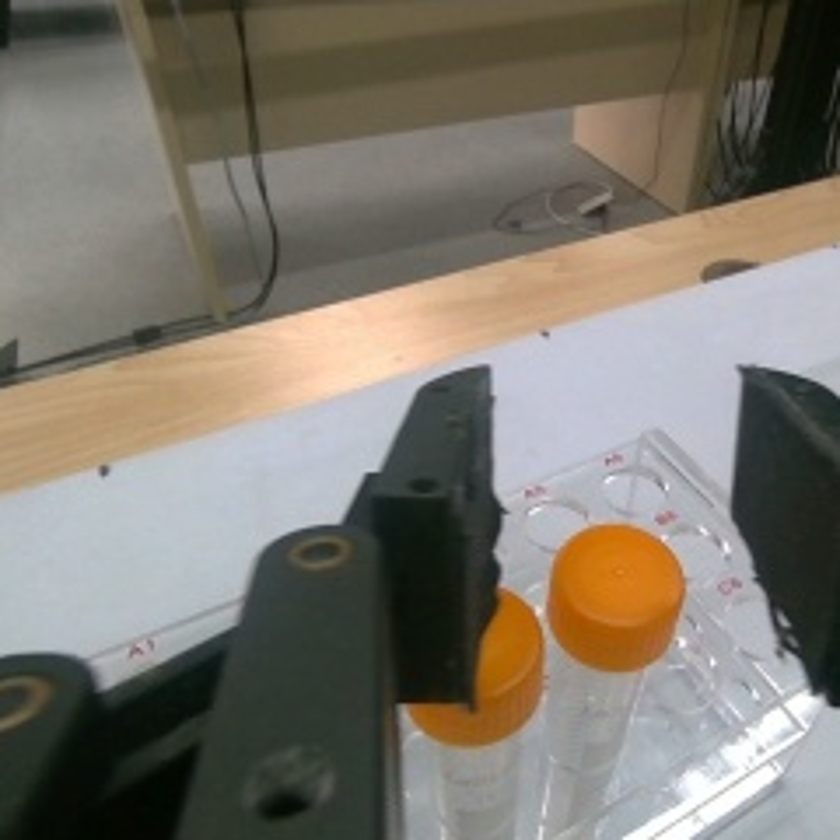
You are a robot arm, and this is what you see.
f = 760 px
Q1. Along the camera's left-right direction, which way would the orange-capped tube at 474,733 have to move to get farther from the orange cap at 617,575: left or right?
A1. left

Q2. Tap the orange-capped tube on its right side, camera view. Does the orange-capped tube end up closer or farther, relative to the orange cap at 617,575?
A2. farther

Q3. If y grows downward from the top of the photo, does the orange-capped tube have a bigger y than the orange cap at 617,575?
A3. yes

